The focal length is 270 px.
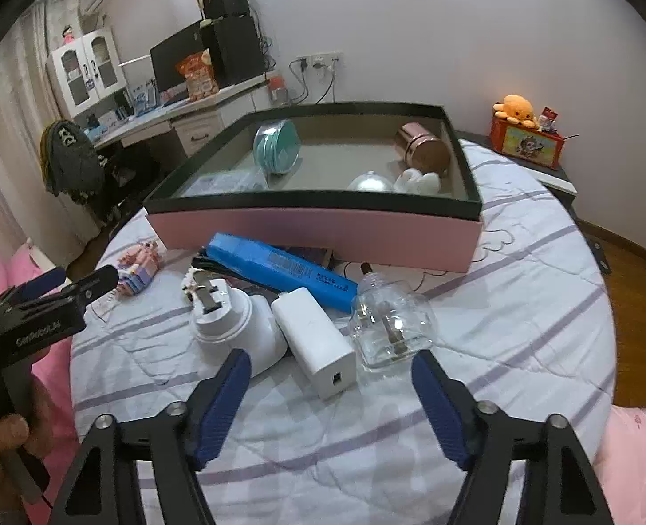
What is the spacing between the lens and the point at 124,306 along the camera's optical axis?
202mm

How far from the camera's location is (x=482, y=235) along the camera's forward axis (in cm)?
20.0

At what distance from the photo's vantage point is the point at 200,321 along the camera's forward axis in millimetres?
122

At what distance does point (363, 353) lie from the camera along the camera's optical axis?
0.486 ft

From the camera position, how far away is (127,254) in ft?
0.725

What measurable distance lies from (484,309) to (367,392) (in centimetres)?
9.3

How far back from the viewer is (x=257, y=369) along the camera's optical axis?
0.463ft

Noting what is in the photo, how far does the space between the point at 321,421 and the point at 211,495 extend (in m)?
0.078

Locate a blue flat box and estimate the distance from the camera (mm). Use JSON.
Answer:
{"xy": [281, 268], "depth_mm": 167}

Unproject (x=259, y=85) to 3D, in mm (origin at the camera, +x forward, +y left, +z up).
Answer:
(1132, 316, 887)

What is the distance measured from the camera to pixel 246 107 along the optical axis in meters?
1.101

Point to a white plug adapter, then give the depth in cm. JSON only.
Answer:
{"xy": [233, 322], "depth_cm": 12.8}

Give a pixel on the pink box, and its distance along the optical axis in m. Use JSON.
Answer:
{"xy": [317, 234], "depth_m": 0.192}

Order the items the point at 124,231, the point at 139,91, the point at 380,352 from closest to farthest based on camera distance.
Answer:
the point at 380,352 < the point at 124,231 < the point at 139,91

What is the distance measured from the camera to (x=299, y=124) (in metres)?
0.356

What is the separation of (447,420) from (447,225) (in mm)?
120

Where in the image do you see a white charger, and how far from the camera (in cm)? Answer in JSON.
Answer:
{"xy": [317, 340], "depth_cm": 12.3}

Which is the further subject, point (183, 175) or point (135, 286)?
point (183, 175)

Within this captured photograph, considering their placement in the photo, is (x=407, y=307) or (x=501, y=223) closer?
(x=407, y=307)

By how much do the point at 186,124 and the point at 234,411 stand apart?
130.2 cm

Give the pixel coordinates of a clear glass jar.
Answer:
[390,324]

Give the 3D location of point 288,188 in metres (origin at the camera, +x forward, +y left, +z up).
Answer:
(0.279, 0.036, 0.077)
